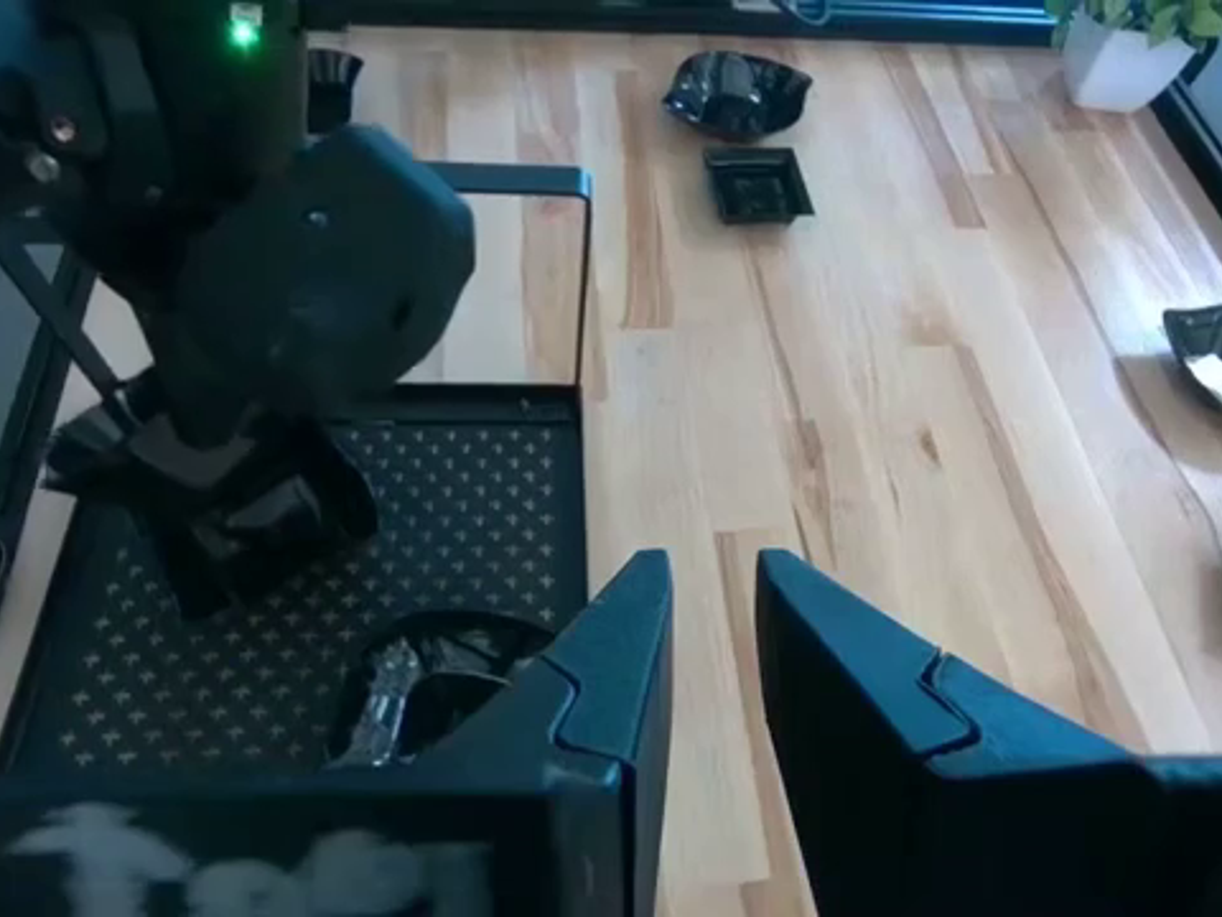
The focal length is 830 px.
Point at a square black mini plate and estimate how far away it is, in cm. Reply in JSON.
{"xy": [762, 194], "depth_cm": 53.0}
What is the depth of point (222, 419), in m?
0.27
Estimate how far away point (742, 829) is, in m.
0.34
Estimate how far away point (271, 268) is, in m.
0.18
